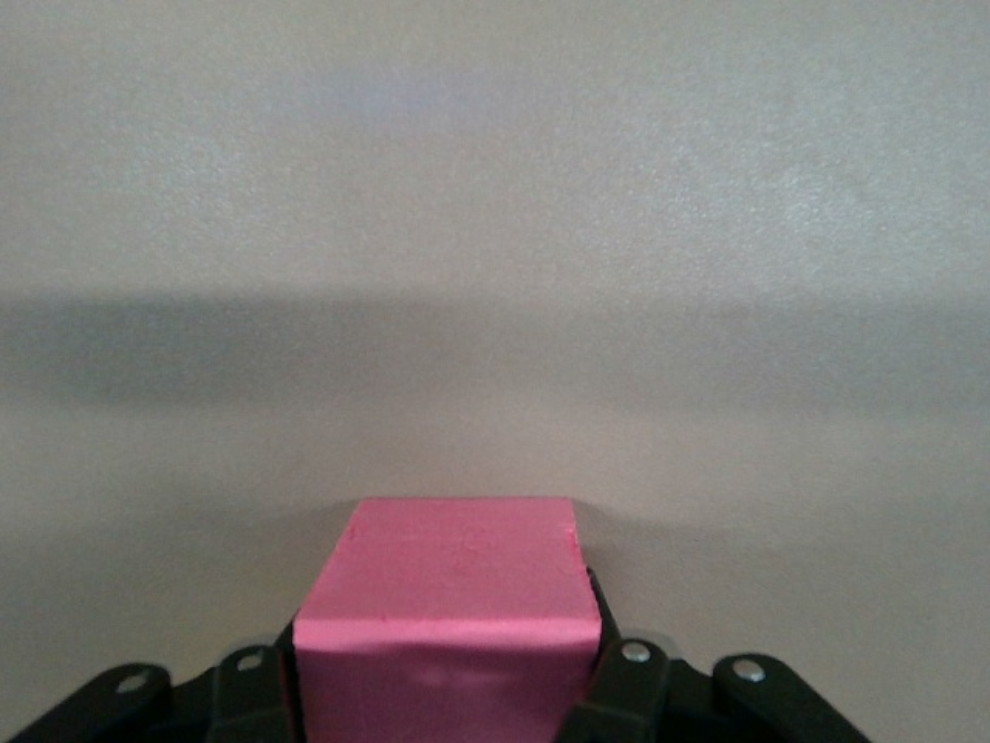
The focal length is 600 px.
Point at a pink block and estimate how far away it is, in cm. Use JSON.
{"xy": [449, 623], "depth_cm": 11.1}
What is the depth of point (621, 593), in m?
0.176
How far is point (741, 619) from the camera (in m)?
0.177
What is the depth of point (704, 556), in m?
0.173
